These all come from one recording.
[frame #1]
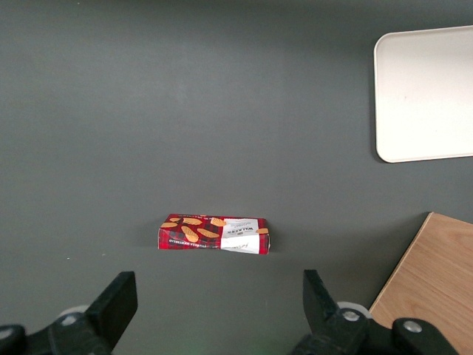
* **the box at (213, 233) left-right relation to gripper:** left
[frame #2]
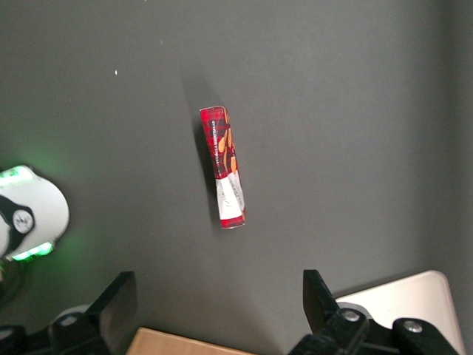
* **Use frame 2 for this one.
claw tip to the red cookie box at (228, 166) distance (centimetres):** 38.5
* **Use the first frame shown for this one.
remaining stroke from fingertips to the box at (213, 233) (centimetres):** 39.3
